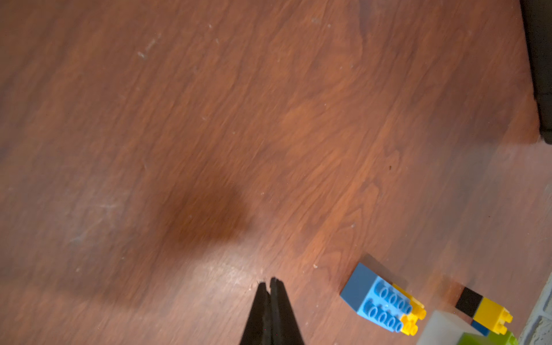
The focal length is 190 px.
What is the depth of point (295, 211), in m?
0.126
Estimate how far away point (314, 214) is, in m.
0.133
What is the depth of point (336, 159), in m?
0.132
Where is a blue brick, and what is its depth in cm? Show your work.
Position in the image: (369, 293)
Opposite edges: (365, 318), (389, 283)
Span in the image = √((389 - 365)² + (318 - 283)²) = 42 px
Real span ≈ 3.1 cm
Distance from the camera = focal length · real span / span in the image = 190 · 3.1 / 42 = 14.0 cm
